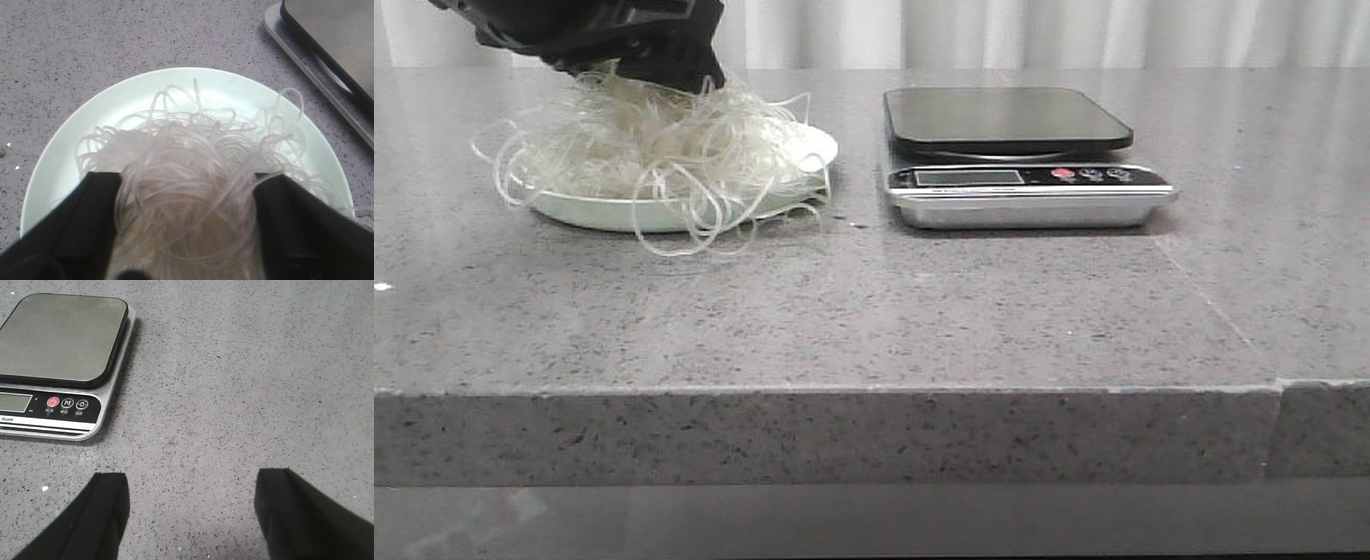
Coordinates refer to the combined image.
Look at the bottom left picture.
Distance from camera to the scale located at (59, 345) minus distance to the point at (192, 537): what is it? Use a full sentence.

Measured from the camera, the scale located at (59, 345) sits behind the point at (192, 537) by 79 mm.

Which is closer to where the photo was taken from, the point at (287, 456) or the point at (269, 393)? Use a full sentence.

Looking at the point at (287, 456) and the point at (269, 393), the camera sits closer to the point at (287, 456).

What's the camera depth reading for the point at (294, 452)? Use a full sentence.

The point at (294, 452) appears at a camera distance of 284 mm.

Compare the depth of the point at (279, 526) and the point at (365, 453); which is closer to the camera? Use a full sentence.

Of the point at (279, 526) and the point at (365, 453), the one in front from the camera's view is the point at (279, 526).

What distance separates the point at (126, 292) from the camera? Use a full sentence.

From the viewpoint of this photo, the point at (126, 292) is 442 mm away.

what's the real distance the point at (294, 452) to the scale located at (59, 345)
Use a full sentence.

The straight-line distance between the point at (294, 452) and the scale located at (59, 345) is 272 mm.

